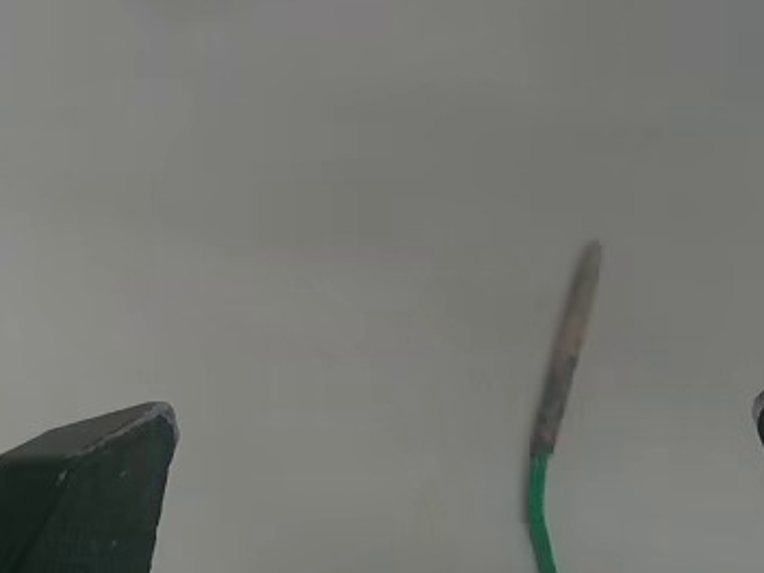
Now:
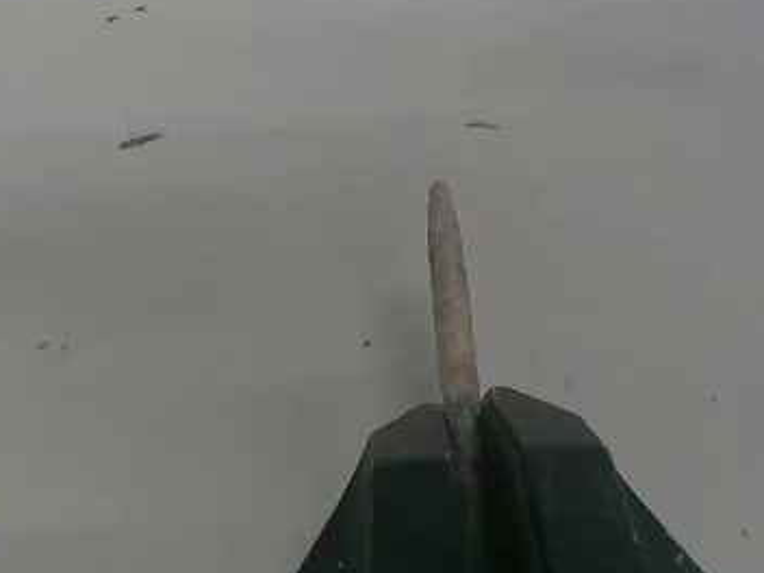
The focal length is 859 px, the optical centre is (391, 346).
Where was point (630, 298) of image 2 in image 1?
out of view
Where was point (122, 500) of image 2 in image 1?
[467, 17]
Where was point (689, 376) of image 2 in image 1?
[758, 24]
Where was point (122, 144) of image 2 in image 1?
out of view
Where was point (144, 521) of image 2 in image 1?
[477, 26]
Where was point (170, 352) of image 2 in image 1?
out of view
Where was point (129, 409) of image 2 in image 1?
out of view
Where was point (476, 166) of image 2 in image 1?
out of view
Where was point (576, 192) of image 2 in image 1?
out of view
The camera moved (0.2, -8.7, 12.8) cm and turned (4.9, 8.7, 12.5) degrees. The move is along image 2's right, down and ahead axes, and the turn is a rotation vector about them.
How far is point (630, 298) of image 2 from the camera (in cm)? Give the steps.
Same point in image 1: out of view, so can't triangulate
Depth ≈ 13.1 cm
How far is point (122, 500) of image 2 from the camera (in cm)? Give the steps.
Same point in image 1: (467, 17)
Lens distortion: small
Without the rotation = (467, 17) rotated by (-4.9, -8.7, -12.5) degrees = (274, 103)
Disparity in y = 103 - 500 = -397 px
Pixels from centre = 103 - 346 = -243 px
Depth = (focal length · move down - pixels from centre · move ahead) / disparity = (859 · (-8.7) - (-243) · 12.8) / (-397) = (-7473.3 - (-3110.4)) / (-397) = -4362.9 / (-397) = 11.0 cm
